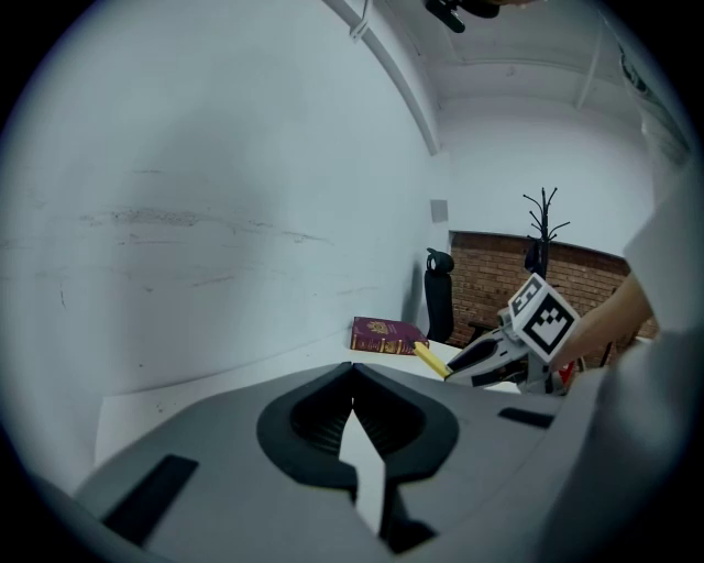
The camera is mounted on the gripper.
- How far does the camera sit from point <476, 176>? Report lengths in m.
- 1.224 meters
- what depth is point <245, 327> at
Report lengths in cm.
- 30.1 centimeters
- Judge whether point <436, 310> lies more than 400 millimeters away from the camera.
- Yes
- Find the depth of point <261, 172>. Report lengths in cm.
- 27.3 centimeters
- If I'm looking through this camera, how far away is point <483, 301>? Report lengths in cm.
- 141.7 centimeters
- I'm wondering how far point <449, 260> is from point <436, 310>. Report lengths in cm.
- 41.5 centimeters
